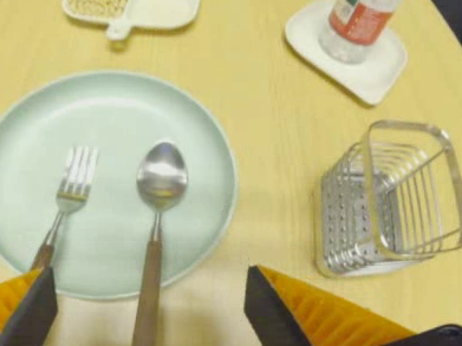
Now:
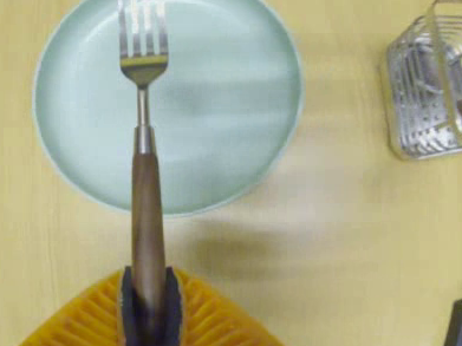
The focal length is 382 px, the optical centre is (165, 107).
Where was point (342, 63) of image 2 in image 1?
[277, 185]
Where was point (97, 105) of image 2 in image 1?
[34, 183]
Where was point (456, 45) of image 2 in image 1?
[393, 174]
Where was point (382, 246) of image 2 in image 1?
out of view
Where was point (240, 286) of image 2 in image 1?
out of view
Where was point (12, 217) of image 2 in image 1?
out of view
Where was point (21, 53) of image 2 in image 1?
out of view
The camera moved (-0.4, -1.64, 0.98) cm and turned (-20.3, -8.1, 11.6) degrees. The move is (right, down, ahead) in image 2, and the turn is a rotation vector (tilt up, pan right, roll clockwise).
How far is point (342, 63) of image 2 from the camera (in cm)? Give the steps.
Match in image 1: (277, 185)
Lens distortion: too large to triangulate
Depth by eye ~ 27.5 cm
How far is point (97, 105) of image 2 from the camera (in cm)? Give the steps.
Match in image 1: (34, 183)
Lens distortion: too large to triangulate
Depth by eye ~ 28.6 cm
